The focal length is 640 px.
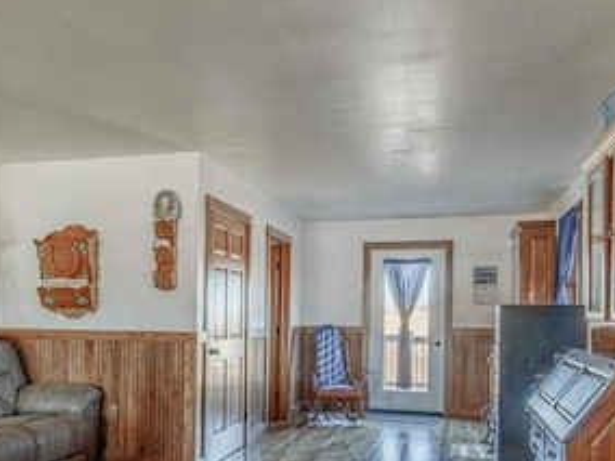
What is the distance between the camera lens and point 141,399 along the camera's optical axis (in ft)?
15.5

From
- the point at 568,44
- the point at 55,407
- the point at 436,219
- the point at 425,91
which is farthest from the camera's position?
the point at 436,219

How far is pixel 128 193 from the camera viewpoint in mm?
5034

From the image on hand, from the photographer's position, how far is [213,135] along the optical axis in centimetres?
448

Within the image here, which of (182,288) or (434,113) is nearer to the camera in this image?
(434,113)

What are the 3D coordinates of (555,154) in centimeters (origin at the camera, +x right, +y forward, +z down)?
(184, 507, -53)

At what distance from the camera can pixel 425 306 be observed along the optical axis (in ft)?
26.4

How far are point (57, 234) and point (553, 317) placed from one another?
3885 millimetres

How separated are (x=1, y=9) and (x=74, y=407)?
288 centimetres

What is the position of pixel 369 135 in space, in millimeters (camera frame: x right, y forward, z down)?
(399, 4486, -618)

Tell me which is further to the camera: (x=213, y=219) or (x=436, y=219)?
(x=436, y=219)

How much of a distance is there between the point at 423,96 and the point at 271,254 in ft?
11.7

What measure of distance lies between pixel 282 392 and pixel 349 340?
3.98ft

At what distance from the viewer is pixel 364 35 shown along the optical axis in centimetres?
294

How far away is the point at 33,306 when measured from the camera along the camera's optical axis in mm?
5132

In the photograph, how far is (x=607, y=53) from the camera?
3185 millimetres

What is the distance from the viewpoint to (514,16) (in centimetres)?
279

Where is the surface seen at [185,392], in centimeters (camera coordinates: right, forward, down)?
(-93, 465, 123)

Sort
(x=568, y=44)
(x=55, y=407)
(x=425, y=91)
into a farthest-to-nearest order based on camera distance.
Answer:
(x=55, y=407)
(x=425, y=91)
(x=568, y=44)

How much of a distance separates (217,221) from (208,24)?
8.54 ft

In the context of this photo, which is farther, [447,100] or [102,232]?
[102,232]

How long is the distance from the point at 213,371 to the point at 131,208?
4.75ft

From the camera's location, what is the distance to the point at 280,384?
23.7 ft
